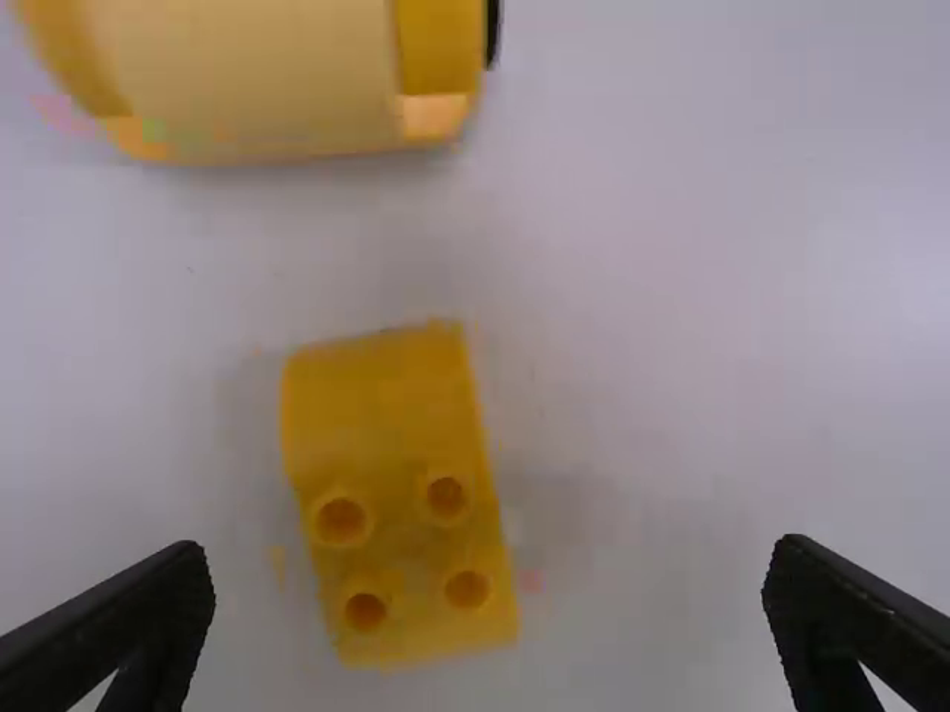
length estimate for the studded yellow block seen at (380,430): 0.056 m
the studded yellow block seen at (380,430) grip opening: 0.029 m
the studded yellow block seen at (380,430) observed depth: 0.088 m
